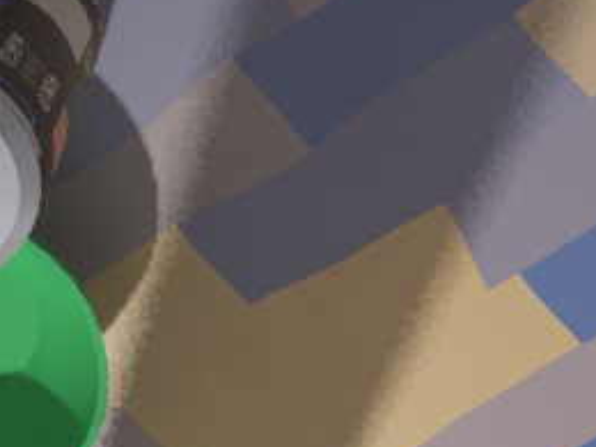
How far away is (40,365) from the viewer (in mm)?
451

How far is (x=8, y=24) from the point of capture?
32.5 centimetres

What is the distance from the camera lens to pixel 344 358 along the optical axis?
46.1 cm

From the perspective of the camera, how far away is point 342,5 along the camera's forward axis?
0.413m
